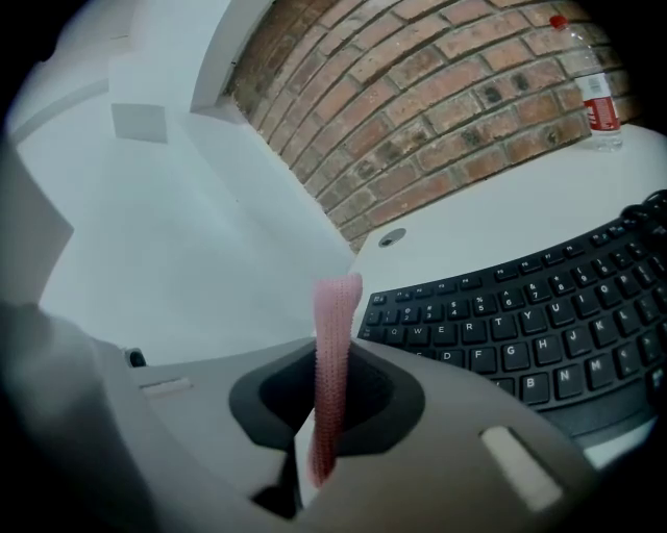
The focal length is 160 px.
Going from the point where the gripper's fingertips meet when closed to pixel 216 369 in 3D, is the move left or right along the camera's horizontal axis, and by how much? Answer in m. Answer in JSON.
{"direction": "left", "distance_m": 0.041}

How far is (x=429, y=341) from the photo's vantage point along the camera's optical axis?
9.5 centimetres

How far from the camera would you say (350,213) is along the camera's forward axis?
0.448m

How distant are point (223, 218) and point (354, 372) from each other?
15.56 inches

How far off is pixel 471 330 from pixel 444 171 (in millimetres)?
337

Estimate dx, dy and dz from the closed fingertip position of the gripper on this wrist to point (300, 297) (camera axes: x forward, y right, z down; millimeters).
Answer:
(287, -78, 37)

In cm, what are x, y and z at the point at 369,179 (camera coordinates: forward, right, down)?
(36.0, 8.8, -20.5)

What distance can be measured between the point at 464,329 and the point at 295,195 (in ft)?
1.576

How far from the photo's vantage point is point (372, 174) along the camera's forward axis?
1.143ft

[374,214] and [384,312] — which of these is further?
[374,214]

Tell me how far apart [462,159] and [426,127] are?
9.7cm

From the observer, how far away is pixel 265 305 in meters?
0.336

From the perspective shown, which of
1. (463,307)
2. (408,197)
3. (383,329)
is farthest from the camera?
(408,197)

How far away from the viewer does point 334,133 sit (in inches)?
12.62

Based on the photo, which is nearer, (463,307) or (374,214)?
(463,307)

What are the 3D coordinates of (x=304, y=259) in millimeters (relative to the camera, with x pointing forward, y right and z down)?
(423, -79, -6)

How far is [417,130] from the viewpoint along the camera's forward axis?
0.243 metres

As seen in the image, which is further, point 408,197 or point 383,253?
point 408,197

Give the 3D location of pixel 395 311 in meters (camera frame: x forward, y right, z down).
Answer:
(0.135, 0.056, 0.046)

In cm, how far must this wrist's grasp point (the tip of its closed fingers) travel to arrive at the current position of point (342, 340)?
2.9

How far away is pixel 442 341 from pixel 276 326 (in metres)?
0.339

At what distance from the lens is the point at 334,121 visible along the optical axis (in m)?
0.300

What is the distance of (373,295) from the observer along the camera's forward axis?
179 mm

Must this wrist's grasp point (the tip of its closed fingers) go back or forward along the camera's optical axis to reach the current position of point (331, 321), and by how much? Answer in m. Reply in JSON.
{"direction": "back", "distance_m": 0.023}

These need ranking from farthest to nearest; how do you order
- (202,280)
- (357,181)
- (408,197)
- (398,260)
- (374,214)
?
(374,214) > (357,181) > (408,197) > (202,280) > (398,260)

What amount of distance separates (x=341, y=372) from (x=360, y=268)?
25.4cm

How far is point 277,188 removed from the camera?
414 millimetres
